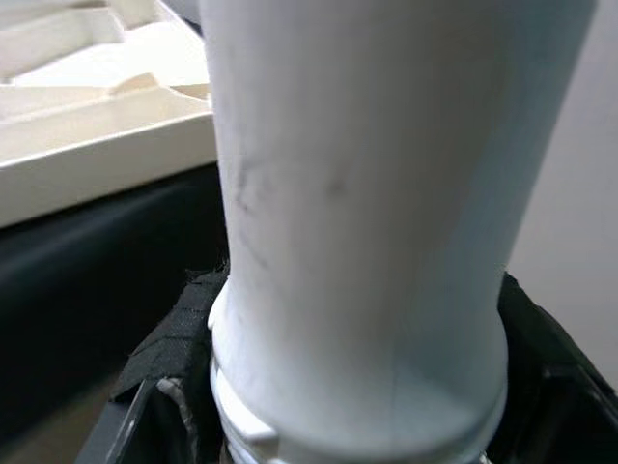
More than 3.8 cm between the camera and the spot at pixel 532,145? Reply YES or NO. YES
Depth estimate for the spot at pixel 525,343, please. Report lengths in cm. 6.7 cm
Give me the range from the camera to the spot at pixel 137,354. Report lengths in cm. 6.6 cm
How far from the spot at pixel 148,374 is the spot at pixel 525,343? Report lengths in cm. 6.3 cm
